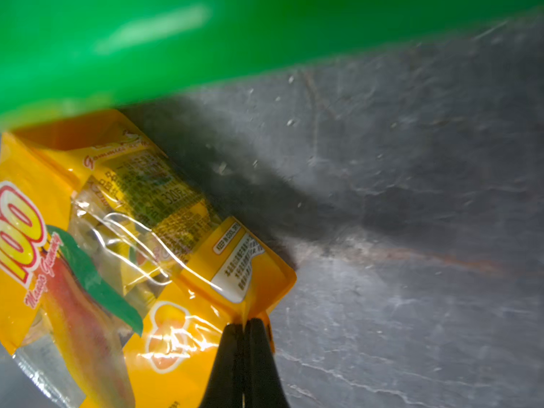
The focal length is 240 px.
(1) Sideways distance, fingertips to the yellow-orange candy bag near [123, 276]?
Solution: 5.6 centimeters to the left
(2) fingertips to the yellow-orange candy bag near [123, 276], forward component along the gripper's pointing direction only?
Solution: roughly 2.4 centimeters
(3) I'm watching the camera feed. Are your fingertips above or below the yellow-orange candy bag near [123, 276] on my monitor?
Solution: below
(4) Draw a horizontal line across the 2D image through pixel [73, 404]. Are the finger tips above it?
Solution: yes
